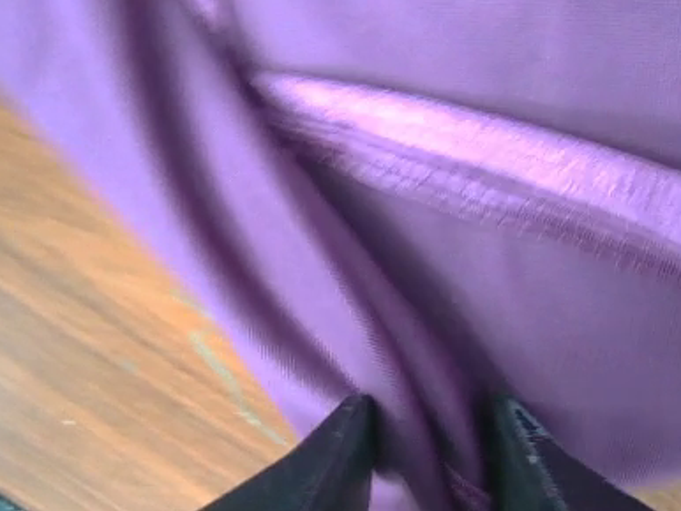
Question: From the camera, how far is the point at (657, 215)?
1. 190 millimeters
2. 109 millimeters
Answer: 2

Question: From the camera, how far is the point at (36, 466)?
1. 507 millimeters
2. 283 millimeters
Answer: 2

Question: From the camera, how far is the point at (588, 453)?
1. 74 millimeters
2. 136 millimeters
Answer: 2

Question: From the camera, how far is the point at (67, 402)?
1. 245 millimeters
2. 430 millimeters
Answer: 1

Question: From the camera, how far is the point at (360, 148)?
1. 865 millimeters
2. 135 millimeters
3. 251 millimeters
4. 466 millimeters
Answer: 2

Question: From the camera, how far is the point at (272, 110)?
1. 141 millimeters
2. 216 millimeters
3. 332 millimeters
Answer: 1

